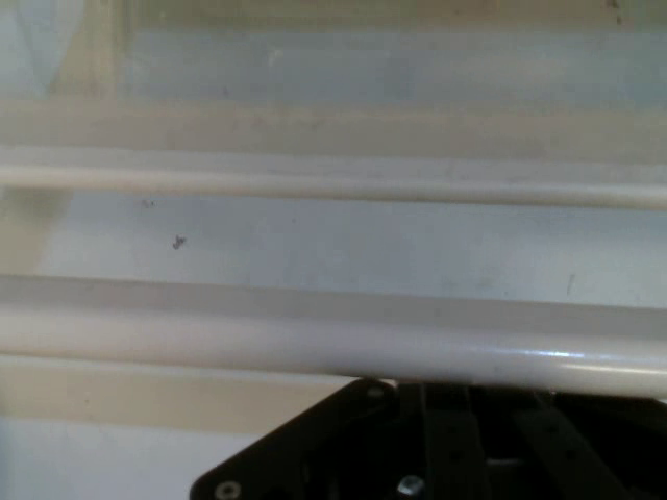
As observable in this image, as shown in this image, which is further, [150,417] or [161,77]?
[161,77]

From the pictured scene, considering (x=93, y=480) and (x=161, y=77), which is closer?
(x=93, y=480)

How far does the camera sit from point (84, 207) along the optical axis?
324 mm

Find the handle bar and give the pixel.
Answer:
(334, 349)

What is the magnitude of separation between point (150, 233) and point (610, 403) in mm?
242

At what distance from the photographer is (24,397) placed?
11.52 inches

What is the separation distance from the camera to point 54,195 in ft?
1.076

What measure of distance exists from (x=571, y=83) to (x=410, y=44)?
0.085m

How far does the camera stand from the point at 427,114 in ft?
1.044

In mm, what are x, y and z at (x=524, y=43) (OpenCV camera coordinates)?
(99, -107, 329)

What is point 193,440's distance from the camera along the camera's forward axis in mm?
278

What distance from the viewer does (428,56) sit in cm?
33.3

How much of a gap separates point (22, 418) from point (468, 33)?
0.289 meters

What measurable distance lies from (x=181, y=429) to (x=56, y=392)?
6.3 centimetres

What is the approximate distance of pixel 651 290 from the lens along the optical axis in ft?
0.916

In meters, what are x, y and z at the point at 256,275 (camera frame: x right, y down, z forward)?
(-0.037, 0.013, 0.302)

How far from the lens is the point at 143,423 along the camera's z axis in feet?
0.928
